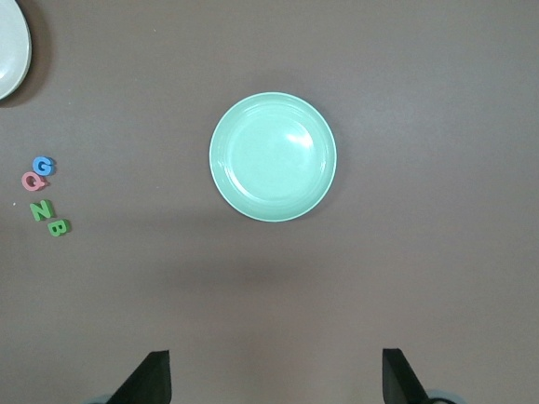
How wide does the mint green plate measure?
7.7 inches.

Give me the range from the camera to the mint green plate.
22.8 inches.

